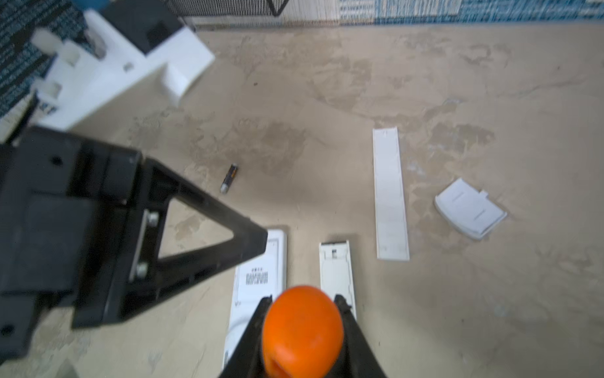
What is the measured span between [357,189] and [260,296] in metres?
0.15

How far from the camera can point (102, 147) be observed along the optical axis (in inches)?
3.15

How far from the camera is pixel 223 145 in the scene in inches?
13.77

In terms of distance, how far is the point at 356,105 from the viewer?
12.33 inches

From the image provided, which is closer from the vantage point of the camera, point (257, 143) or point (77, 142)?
point (77, 142)

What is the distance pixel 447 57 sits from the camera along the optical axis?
307 mm

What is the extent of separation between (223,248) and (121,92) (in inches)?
3.55

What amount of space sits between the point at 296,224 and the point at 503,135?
0.24 meters

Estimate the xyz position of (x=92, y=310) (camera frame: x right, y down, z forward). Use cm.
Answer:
(-7.9, 4.3, 8.4)

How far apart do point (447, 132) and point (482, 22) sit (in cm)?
22.6

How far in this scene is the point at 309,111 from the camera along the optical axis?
33.3cm

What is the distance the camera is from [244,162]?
32.2 cm

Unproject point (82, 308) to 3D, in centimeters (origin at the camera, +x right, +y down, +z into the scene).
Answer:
(-8.3, 4.2, 8.4)

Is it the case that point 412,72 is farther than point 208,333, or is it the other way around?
point 412,72

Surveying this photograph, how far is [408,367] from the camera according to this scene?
0.596 feet

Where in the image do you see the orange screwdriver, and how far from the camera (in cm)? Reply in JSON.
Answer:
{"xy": [301, 335], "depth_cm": 5.8}

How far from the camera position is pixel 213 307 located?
0.24 m

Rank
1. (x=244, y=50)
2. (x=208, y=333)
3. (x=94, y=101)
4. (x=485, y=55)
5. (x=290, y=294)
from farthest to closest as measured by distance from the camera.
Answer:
(x=244, y=50) > (x=485, y=55) > (x=208, y=333) > (x=94, y=101) > (x=290, y=294)
